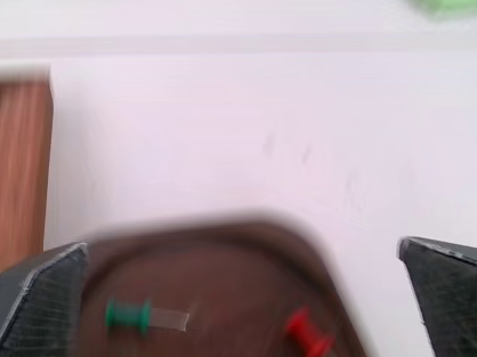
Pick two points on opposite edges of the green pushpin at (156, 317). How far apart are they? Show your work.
Actual size ~ 2.4 cm
Endpoints: (105, 316), (187, 319)
Size in pixels = sqrt((187 - 105)**2 + (319 - 316)**2) = 82 px
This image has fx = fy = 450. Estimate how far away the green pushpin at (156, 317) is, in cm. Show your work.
Depth = focal length * actual size / size in pixels = 450 * 2.4 / 82 = 13.2 cm
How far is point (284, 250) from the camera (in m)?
0.153
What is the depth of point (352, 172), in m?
0.197
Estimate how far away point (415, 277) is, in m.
0.096
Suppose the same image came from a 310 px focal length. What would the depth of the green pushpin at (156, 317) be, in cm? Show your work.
Depth = focal length * actual size / size in pixels = 310 * 2.4 / 82 = 9.1 cm
